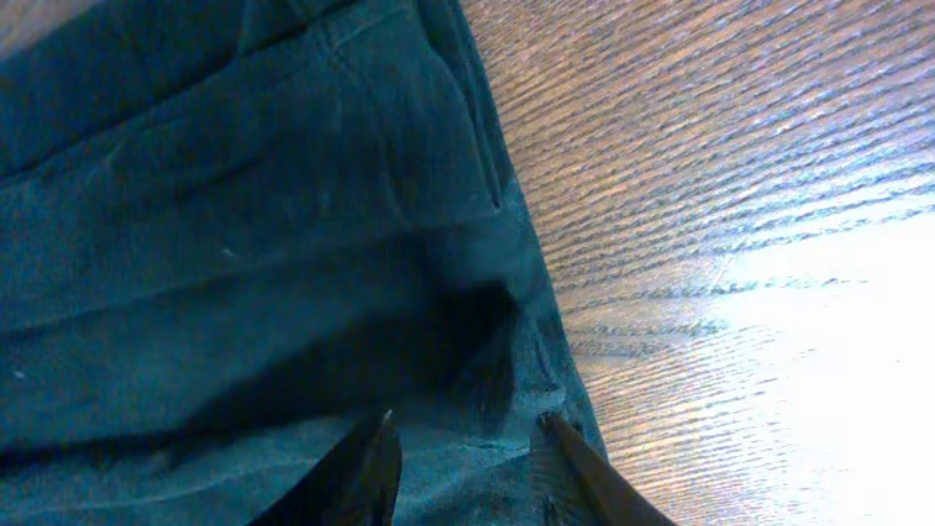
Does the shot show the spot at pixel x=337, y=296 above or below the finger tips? Above.
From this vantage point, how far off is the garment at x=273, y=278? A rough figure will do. 145 mm.
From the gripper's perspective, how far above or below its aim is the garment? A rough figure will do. 6 mm up.
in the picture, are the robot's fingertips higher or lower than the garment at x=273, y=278 Lower.
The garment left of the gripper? Yep.
